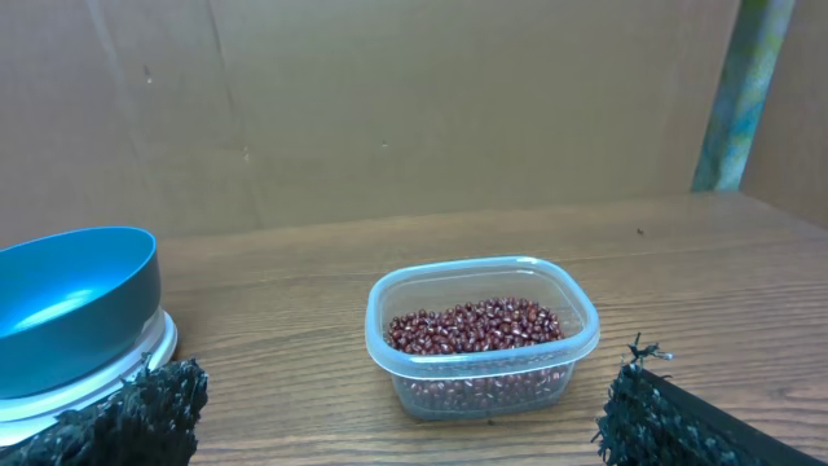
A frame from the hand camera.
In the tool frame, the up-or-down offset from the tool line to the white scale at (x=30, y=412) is 6.4 inches down.
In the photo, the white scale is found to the left of the gripper.
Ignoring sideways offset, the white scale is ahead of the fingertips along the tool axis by 5.4 inches.
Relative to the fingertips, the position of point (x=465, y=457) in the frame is lower.
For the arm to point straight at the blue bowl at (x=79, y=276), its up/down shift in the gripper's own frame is 5.1 inches down.
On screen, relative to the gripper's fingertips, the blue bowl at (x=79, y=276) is higher.
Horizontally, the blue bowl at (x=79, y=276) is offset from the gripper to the left.
